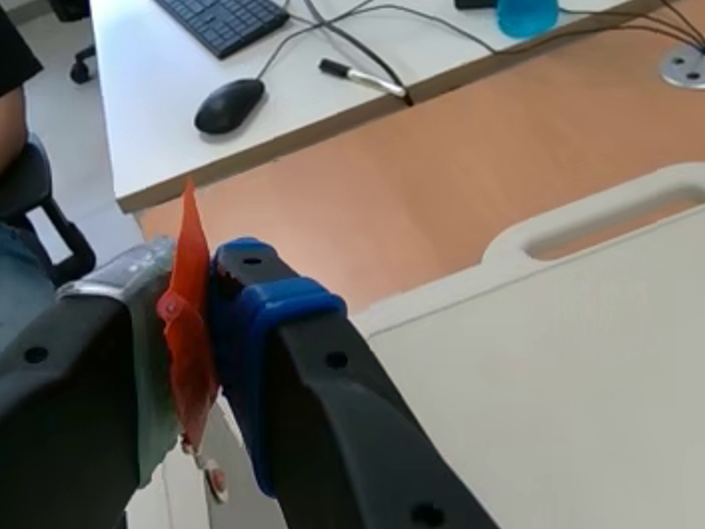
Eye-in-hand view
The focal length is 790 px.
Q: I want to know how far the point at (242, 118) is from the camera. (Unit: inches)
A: approximately 36 in
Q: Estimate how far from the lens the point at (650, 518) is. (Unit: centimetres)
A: approximately 30 cm
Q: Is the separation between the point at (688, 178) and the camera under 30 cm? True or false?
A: false
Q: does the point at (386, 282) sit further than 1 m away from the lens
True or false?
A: false
